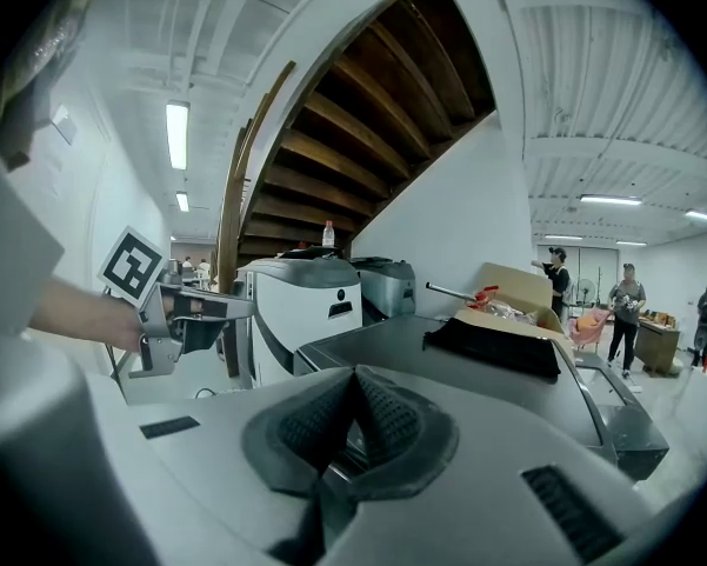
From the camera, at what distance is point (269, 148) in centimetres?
84.4

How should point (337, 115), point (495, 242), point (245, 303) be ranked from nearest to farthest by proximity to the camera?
point (245, 303), point (337, 115), point (495, 242)

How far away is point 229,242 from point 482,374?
1.696m

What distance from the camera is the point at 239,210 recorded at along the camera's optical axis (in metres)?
1.295

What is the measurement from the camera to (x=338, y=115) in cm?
84.9

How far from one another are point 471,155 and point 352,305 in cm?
159.3

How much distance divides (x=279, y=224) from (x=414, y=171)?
138.6cm

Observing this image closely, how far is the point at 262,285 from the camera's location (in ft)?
2.350

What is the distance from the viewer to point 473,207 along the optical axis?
4.034 feet

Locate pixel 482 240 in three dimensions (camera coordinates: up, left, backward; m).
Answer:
(0.342, -1.053, -1.227)

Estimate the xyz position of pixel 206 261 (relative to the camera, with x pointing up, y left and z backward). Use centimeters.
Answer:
(65.1, 471.7, -476.2)

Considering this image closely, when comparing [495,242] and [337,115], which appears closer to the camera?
[337,115]

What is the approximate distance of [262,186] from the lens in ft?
3.645

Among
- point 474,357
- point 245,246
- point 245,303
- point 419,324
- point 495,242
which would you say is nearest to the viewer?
point 245,303

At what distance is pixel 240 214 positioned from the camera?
1309mm

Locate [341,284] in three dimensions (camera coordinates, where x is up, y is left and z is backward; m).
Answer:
(-0.005, 0.054, -0.807)

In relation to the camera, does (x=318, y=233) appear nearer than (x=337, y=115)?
No

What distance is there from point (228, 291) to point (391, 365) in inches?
58.05

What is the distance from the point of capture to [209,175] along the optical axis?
7.365 ft

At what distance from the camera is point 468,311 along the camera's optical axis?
2.483ft

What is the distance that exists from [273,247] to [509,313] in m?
1.995

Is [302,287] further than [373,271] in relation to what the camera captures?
No

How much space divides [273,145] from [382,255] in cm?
138.0
